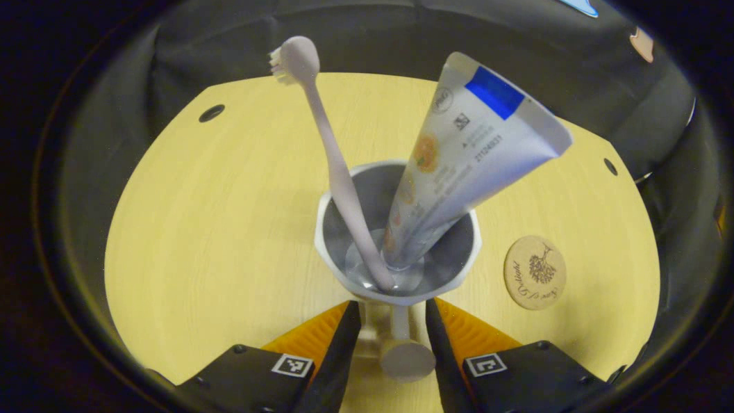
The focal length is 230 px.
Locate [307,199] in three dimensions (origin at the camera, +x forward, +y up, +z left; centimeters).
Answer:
(21.9, 0.8, 6.1)

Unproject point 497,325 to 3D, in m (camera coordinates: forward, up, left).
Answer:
(0.152, -0.127, -0.118)

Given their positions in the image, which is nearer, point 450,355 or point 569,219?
point 450,355

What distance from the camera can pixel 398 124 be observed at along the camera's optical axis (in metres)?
0.29

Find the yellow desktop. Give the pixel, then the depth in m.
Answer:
[221,228], 0.200 m

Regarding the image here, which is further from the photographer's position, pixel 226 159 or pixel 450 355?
pixel 226 159

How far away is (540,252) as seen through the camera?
0.18 metres

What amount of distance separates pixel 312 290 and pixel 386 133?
0.750ft

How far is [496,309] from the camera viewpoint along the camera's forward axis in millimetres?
160

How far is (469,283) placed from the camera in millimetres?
176

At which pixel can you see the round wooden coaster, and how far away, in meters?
(535,272), 0.173 meters

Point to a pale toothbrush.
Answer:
(332, 158)

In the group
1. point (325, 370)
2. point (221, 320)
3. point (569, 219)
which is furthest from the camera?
point (569, 219)

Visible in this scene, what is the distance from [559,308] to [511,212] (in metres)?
0.15

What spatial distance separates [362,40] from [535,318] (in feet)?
1.89

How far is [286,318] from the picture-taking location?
6.20 inches

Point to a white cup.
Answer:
[470,256]

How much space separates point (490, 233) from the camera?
7.96 inches

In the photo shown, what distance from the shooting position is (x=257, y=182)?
0.23 m

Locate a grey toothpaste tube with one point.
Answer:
[471,145]

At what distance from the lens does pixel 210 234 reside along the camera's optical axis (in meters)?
0.20

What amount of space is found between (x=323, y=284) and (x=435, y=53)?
1.574 ft
